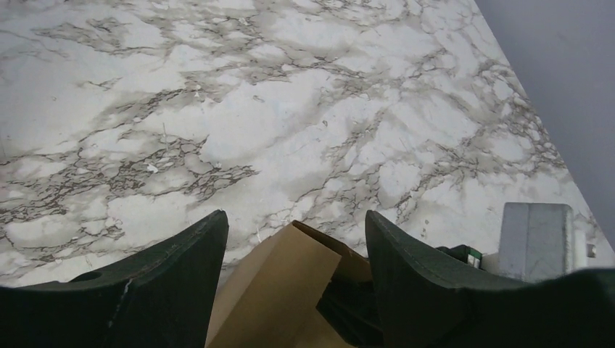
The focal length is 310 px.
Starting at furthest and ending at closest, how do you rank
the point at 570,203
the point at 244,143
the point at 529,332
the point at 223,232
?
the point at 570,203, the point at 244,143, the point at 223,232, the point at 529,332

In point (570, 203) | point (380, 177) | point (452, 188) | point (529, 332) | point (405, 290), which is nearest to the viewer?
point (529, 332)

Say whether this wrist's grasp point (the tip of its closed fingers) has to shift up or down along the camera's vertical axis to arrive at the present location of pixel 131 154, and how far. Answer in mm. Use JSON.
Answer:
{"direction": "up", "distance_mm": 39}

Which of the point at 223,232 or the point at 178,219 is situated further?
the point at 178,219

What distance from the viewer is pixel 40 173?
0.229m

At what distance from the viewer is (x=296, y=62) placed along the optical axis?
37.1cm

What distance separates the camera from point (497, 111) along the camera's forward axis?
519 millimetres

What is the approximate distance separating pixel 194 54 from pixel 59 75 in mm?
116

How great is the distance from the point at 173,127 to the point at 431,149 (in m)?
0.314

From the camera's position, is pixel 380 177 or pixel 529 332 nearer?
pixel 529 332

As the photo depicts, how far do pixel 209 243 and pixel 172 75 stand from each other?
23.9 cm

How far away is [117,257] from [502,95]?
607mm

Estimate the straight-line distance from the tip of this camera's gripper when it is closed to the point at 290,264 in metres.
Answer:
0.024

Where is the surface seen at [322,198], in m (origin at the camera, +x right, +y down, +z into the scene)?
(0.012, 0.021, 0.322)

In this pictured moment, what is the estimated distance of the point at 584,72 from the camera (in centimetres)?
53.1

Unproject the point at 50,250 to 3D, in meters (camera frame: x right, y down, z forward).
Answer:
(-0.181, 0.051, 0.217)

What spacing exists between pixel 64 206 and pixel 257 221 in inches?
5.73

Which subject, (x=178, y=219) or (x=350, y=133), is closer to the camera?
(x=178, y=219)

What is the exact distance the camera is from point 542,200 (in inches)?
19.10

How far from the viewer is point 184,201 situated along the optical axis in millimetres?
265

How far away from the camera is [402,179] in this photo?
37.7 centimetres

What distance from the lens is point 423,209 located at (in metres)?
0.374

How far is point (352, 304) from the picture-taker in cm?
19.4

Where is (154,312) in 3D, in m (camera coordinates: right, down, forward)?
(-0.039, 0.034, 0.077)

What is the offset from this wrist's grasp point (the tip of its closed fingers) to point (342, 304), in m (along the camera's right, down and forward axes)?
(0.028, 0.063, 0.052)

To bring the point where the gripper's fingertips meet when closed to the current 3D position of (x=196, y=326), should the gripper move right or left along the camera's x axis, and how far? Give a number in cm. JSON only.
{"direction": "left", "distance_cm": 3.1}

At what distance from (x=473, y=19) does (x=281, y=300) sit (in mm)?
664
